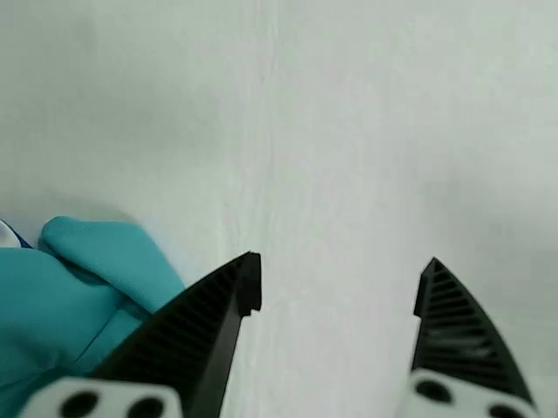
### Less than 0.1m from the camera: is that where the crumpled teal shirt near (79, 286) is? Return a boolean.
False

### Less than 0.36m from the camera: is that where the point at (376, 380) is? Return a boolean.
True

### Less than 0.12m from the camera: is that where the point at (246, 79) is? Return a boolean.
False

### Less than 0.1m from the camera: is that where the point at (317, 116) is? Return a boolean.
False

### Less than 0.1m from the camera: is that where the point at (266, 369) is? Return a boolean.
False

